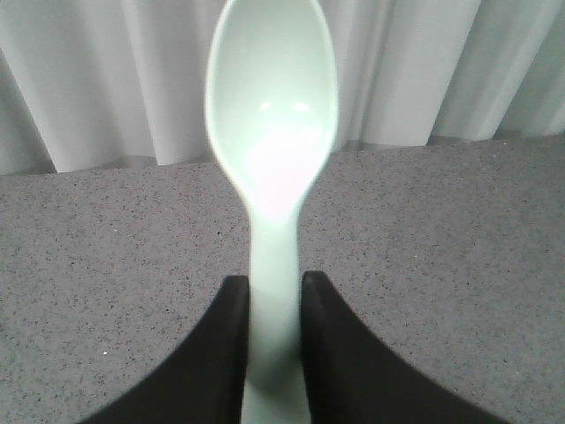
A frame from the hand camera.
Question: Can you tell me whether point (511,364) or the short pale mint-green plastic spoon located at (274,132) is closer to the camera?
Answer: The short pale mint-green plastic spoon located at (274,132).

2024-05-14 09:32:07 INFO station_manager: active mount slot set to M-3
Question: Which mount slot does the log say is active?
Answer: Slot M-3

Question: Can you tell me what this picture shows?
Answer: A pale mint-green spoon is held upright between dark gripper fingers above a speckled grey-brown surface, with a pale, folded backdrop behind.

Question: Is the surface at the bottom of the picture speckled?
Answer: Yes, the surface is covered in fine speckles.

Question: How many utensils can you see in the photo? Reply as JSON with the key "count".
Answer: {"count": 1}

